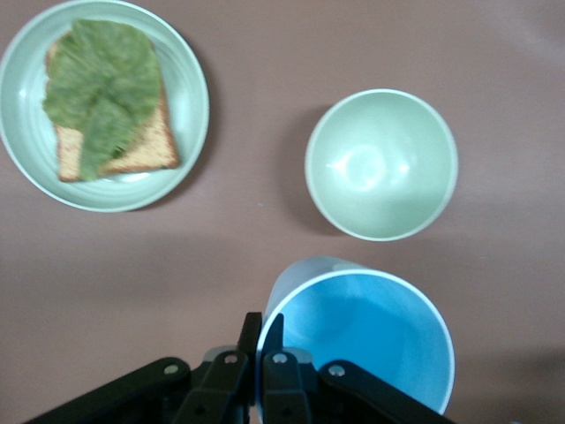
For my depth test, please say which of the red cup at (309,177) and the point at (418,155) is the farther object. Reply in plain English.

I don't see the red cup anywhere in the frame.

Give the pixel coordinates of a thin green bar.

I'd need a view that shows the thin green bar, and this one doesn't.

Where in the image do you see any cup, and how far from the camera (in cm)?

(371,339), 18 cm

Find the depth of the point at (329,162). Measure in cm. A rough figure will do. Reply in plain English.

From the viewpoint of this photo, the point at (329,162) is 34 cm away.

